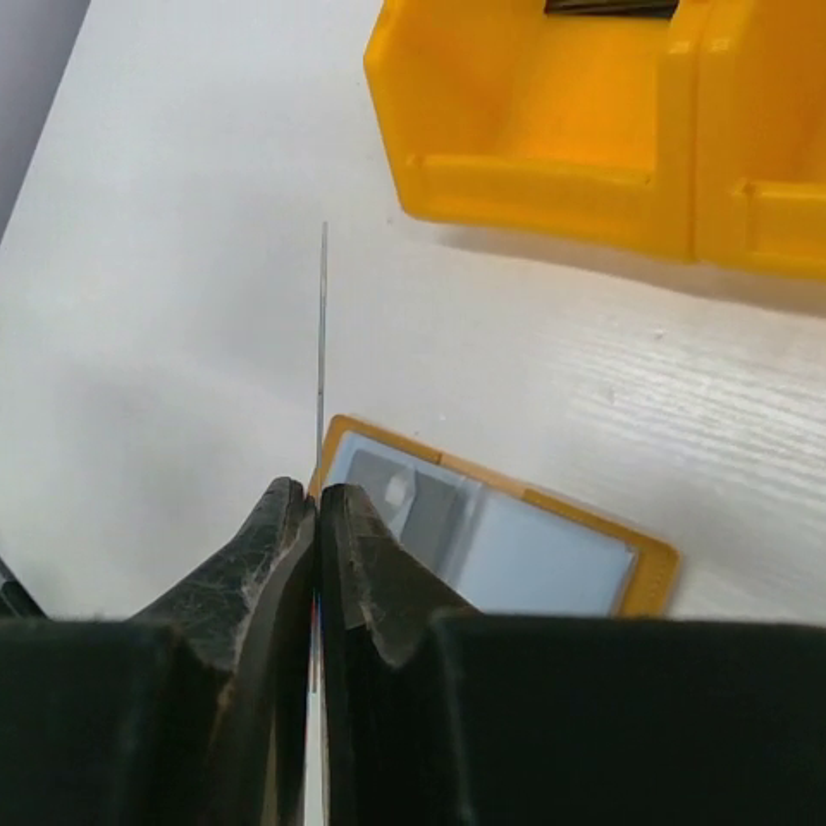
The along-axis distance from the fingertips to the orange three-compartment tray near (536, 172) works out to 13.9 centimeters.
For the fingers to line up with the orange three-compartment tray near (536, 172), the hand should shift 7.1 centimeters right.
Looking down the gripper's axis, the fingertips are behind the tan card holder near (639, 577) by 3.3 centimeters.
The side offset from the fingertips to the tan card holder near (639, 577) works out to 10.5 centimeters right.
